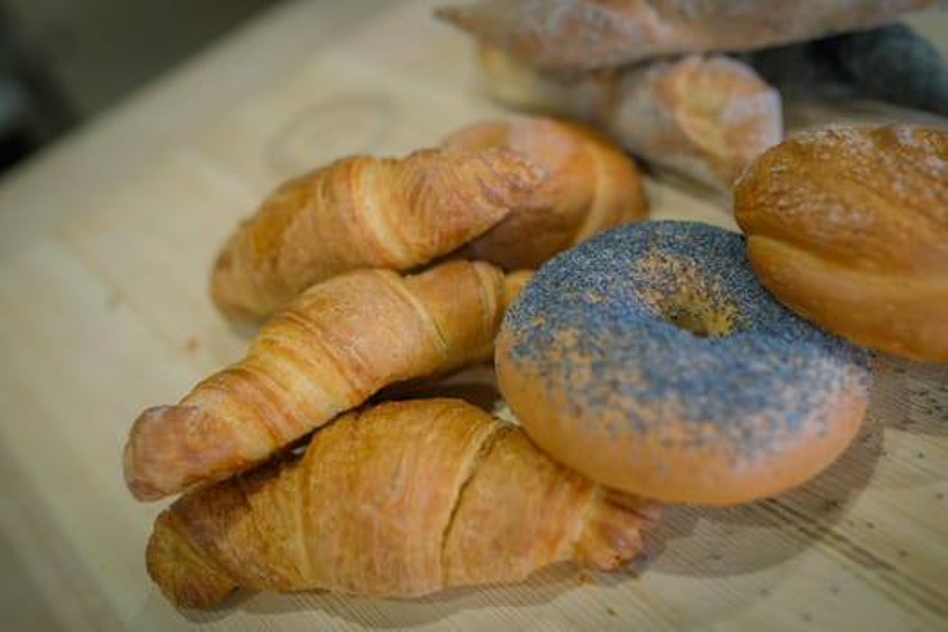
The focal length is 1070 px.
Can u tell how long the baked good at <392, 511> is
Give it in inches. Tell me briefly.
Best guess, 5.9 inches.
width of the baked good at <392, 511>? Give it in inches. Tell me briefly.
I'd put it at 2.3 inches.
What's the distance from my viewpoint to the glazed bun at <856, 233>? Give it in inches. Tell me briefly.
Its depth is about 12.0 inches.
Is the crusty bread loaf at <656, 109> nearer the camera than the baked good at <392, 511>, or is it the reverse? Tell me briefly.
The baked good, it seems.
